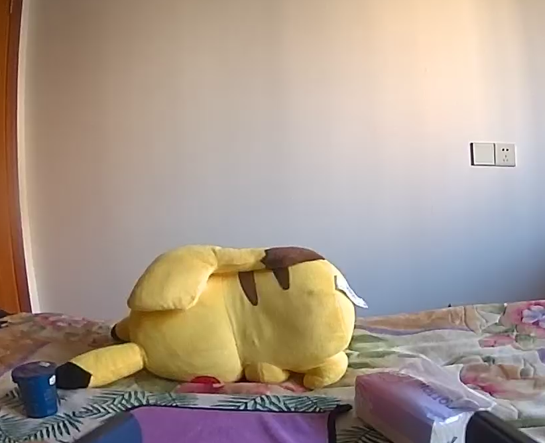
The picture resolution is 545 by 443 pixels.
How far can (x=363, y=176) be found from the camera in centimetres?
172.9

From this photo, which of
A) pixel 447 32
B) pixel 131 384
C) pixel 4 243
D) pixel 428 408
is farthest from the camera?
pixel 4 243

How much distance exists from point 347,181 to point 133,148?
0.832m

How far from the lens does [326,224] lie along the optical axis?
5.781 feet

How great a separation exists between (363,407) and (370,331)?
1.339 feet

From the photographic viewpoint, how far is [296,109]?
175.7cm

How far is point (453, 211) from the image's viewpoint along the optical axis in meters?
1.676

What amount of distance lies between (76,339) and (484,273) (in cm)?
138.1

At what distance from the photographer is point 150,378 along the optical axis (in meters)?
0.752

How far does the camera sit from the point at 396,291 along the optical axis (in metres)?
1.731

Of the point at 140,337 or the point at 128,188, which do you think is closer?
the point at 140,337

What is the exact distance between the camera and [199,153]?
1830 millimetres

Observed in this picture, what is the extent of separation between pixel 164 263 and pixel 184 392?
0.211 m

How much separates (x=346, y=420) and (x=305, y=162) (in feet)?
4.218

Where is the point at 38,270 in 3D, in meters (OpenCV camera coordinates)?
(-1.040, 0.185, 1.997)

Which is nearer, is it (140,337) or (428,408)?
(428,408)

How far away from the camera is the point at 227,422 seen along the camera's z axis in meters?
0.564

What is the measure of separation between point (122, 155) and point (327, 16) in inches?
37.26

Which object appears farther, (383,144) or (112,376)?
(383,144)

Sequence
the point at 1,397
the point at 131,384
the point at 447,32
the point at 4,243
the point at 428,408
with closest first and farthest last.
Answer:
the point at 428,408 → the point at 1,397 → the point at 131,384 → the point at 447,32 → the point at 4,243

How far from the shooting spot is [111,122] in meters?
1.886

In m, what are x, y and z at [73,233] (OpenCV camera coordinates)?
(-0.833, 0.026, 1.949)

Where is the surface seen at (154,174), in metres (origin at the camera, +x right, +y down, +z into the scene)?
(-0.457, -0.191, 1.867)
